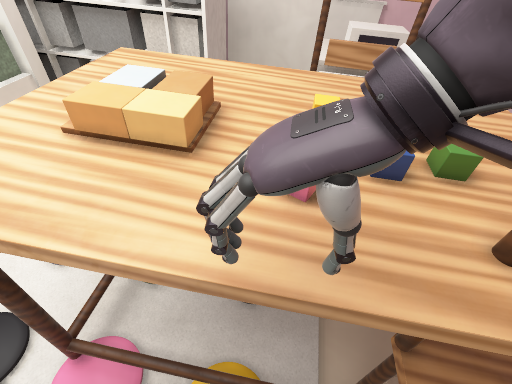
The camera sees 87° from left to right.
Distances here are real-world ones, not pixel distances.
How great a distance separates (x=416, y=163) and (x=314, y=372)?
780 mm

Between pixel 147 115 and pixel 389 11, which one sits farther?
pixel 389 11

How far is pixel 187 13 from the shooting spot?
1.731 meters

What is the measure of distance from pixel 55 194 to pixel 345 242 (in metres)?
0.415

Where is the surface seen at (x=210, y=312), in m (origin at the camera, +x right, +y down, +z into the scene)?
(-0.175, 0.462, 1.040)

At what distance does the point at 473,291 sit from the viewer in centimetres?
32.8

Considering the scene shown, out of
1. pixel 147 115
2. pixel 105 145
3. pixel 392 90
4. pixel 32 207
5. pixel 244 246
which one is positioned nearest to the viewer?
pixel 392 90

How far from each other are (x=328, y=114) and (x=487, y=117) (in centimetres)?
77.6

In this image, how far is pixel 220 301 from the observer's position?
3.524ft

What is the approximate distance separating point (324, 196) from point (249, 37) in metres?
2.871

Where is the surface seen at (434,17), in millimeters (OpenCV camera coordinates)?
(88, -86, 134)

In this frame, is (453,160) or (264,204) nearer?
(264,204)

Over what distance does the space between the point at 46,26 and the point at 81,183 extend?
7.708 feet

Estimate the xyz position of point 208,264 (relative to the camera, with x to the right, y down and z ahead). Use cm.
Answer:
(-5.8, 8.9, 33.2)

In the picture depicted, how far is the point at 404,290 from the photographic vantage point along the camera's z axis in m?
0.323

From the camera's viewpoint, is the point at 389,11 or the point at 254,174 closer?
the point at 254,174

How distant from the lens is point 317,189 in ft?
0.585

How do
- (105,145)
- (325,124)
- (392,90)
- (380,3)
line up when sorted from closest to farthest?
(392,90), (325,124), (105,145), (380,3)

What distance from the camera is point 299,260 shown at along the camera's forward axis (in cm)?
34.5

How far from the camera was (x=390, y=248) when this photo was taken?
0.368 m

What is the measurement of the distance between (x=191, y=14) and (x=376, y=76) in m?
1.970

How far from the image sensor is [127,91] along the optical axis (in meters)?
0.506

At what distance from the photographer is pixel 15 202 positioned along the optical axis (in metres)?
0.386
